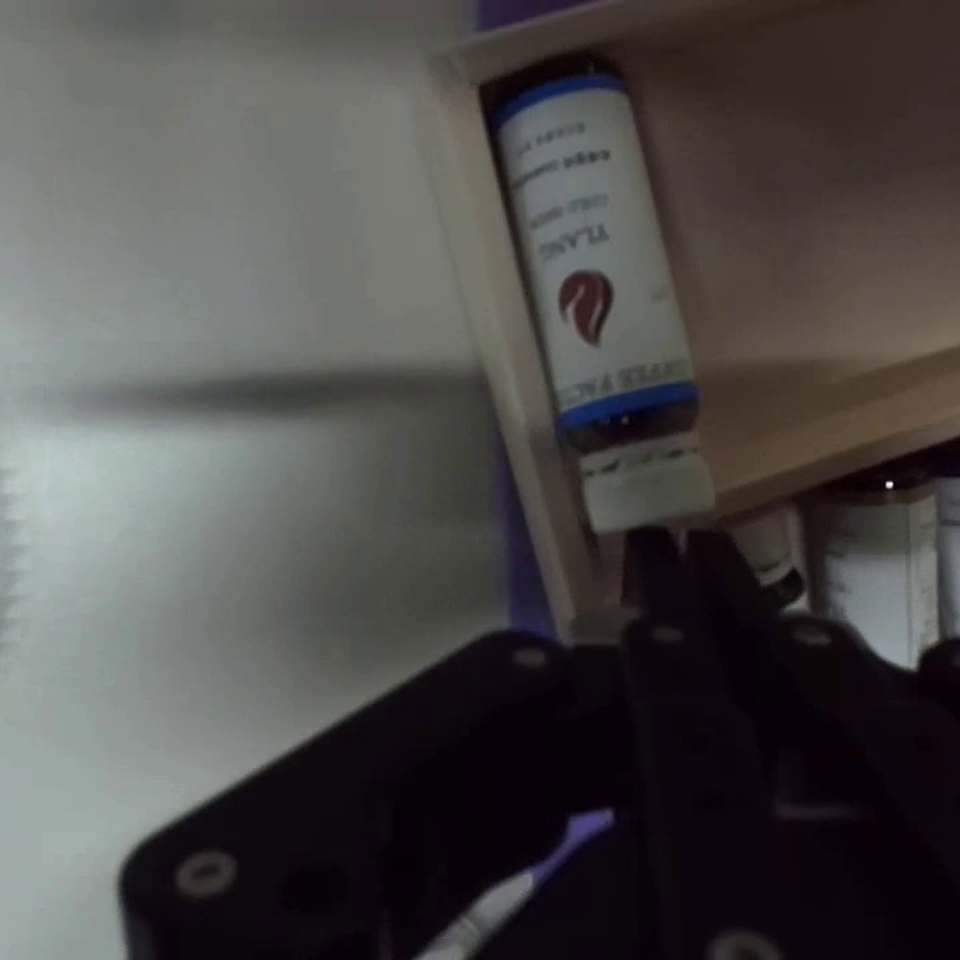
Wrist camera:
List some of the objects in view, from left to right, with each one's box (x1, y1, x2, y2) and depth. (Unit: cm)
- small white labeled bottle: [487, 55, 715, 533], 16.5 cm
- small white labeled bottle: [809, 460, 940, 669], 19.9 cm

